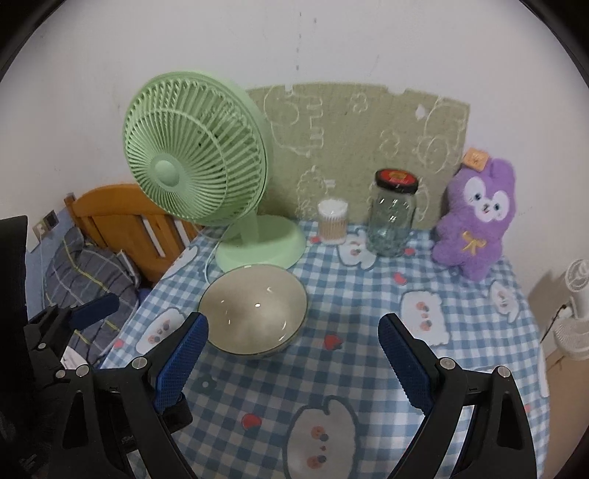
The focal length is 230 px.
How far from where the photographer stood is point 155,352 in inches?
2.89

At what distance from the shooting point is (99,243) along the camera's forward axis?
0.806 m

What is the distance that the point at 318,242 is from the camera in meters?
0.428

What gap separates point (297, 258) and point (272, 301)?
125mm

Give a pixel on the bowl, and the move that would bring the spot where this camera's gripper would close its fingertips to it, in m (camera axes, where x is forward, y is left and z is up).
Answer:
(254, 314), offset (0.156, 0.050, -0.042)

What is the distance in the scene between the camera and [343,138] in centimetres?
35.4

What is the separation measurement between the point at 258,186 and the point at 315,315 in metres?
0.186

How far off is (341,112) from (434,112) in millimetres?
164

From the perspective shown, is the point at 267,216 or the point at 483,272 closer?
the point at 483,272

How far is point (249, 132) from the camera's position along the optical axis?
19.3 centimetres

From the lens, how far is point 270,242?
405 millimetres

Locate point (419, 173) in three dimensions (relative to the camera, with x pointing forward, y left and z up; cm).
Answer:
(35.0, -23.2, 14.6)

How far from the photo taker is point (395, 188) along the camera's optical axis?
29.3cm

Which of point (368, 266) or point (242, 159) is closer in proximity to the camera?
point (242, 159)

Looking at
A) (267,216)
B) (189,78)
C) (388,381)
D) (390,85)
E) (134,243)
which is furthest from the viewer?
(134,243)

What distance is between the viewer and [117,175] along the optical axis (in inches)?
20.98

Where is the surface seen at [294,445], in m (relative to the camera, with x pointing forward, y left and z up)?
(0.175, -0.002, -0.202)

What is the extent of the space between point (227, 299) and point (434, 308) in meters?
0.295
